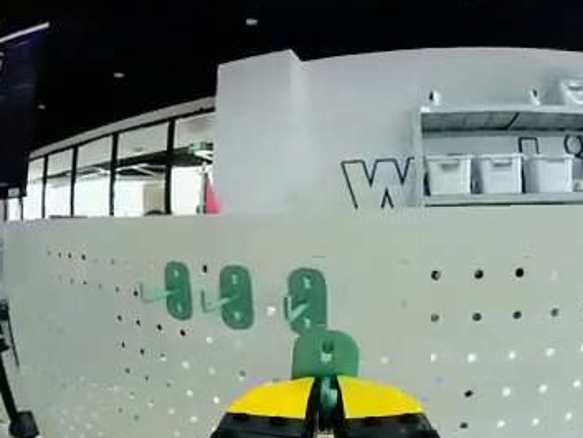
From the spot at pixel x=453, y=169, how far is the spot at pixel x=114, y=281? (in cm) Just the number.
203.8
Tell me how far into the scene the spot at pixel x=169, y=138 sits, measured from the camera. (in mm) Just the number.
3856
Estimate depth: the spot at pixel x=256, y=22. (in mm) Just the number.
2499
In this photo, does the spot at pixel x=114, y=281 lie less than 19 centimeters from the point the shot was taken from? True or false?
False
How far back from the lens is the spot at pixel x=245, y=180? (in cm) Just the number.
281.8
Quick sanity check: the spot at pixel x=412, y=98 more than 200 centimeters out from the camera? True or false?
True
